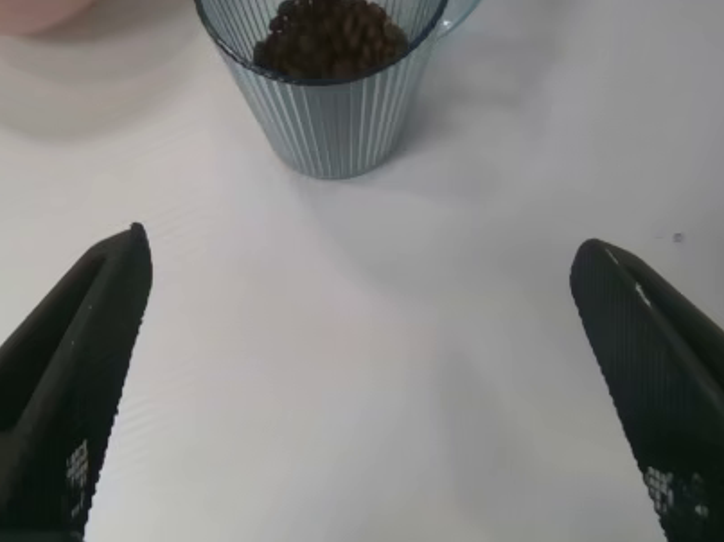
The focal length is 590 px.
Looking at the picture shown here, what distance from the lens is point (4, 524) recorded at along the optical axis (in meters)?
0.062

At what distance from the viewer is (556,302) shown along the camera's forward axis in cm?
28.1

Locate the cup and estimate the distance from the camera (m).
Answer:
[331, 112], 0.205 m

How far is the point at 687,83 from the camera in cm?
30.4

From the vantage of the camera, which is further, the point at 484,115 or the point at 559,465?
the point at 484,115

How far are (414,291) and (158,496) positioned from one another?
0.497ft

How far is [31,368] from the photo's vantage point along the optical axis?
0.081 m

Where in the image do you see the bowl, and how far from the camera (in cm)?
[17,4], 24.9 cm

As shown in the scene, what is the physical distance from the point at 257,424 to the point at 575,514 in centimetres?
14.7

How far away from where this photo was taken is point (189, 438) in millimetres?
264

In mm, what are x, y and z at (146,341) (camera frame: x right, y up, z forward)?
(-104, -34, 273)

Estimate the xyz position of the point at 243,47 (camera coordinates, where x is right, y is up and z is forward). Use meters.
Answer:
(-0.048, 0.090, 0.232)

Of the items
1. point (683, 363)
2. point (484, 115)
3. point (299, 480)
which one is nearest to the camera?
point (683, 363)

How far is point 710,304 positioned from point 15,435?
29.5 centimetres

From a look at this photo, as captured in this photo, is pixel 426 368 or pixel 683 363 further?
pixel 426 368

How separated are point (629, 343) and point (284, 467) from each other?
19.2 cm

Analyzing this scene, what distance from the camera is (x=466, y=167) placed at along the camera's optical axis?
11.53 inches

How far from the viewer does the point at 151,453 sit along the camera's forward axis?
26.2 centimetres

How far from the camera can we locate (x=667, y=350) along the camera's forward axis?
94mm
